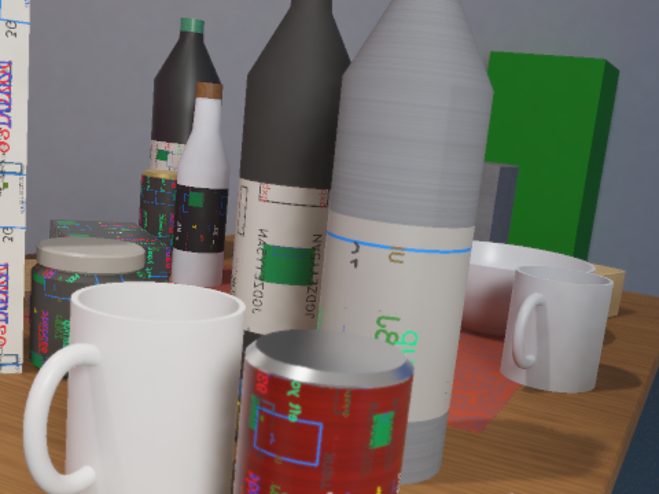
**The bottle @ 411,188 — depth?**
45.1 centimeters.

**Measure the bottle @ 411,188 to the mug @ 143,408, straight line.**
18.3 centimeters.

**What depth would a depth sensor at the camera report for the spot at pixel 412,358?**
46.8 centimeters.

**Guess how far the mug @ 143,408 is from the lens.**
38.4 centimeters.

**How far does the spot at pixel 461,343 lie from the point of view of this shot?**
82.4 centimeters.

